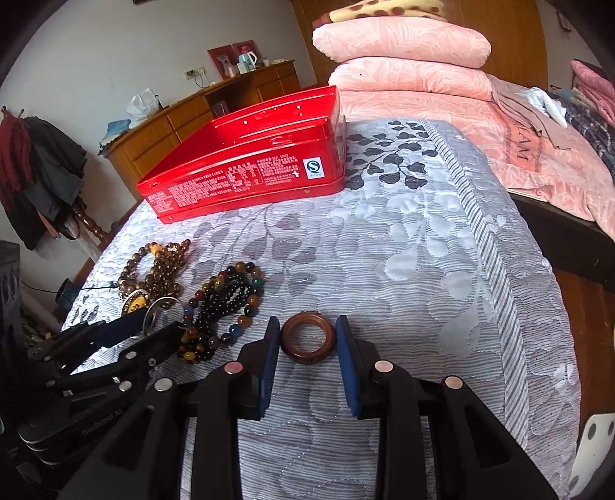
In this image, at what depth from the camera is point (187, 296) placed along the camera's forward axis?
0.577ft

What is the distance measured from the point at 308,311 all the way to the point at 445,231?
113 millimetres

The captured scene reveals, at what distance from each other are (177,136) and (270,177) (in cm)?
165.1

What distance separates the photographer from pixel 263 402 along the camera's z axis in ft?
0.22

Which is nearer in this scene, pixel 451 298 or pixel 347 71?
pixel 451 298

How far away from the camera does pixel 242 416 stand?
0.06 metres

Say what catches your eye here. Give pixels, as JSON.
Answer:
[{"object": "brown wooden ring", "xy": [308, 338]}]

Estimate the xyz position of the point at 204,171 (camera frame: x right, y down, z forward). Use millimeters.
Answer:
(-101, -89, 204)

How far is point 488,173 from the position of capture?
0.18 m

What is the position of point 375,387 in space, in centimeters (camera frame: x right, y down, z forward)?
(2.3, 4.2, 7.0)

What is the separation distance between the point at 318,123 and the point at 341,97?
2.395 ft

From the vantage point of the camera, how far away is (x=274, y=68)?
1870 mm

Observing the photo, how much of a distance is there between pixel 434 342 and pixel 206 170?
232 mm

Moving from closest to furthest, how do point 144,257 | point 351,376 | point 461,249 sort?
point 351,376 → point 461,249 → point 144,257

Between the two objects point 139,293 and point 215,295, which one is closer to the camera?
point 215,295

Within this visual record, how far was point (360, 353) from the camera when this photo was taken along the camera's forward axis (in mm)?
87

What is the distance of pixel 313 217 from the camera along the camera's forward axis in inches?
7.80

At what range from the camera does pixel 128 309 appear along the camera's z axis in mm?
176
